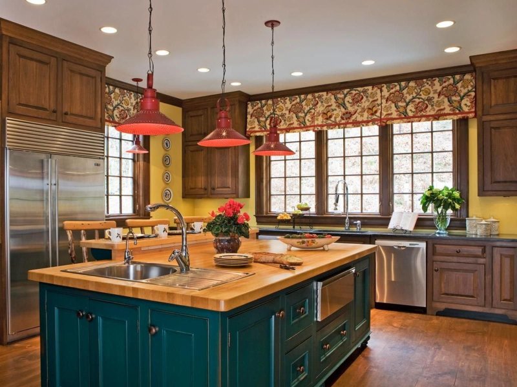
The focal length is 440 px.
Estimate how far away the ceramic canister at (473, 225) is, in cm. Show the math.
Endpoints: (473, 216), (473, 235)
Physical size ≈ 20.0 cm
Apparent size = 235 - 216 = 19 px
Distance = focal length × physical size / apparent size = 440 × 20.0 / 19 = 463.2 cm
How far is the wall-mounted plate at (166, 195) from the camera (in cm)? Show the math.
Endpoints: (167, 187), (167, 203)
Physical size ≈ 22.9 cm
Apparent size = 203 - 187 = 16 px
Distance = focal length × physical size / apparent size = 440 × 22.9 / 16 = 629.8 cm
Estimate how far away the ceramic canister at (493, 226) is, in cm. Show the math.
Endpoints: (492, 216), (492, 235)
Physical size ≈ 19.6 cm
Apparent size = 235 - 216 = 19 px
Distance = focal length × physical size / apparent size = 440 × 19.6 / 19 = 453.9 cm
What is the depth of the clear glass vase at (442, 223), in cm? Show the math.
Endpoints: (442, 210), (442, 235)
Physical size ≈ 28.2 cm
Apparent size = 235 - 210 = 25 px
Distance = focal length × physical size / apparent size = 440 × 28.2 / 25 = 496.3 cm
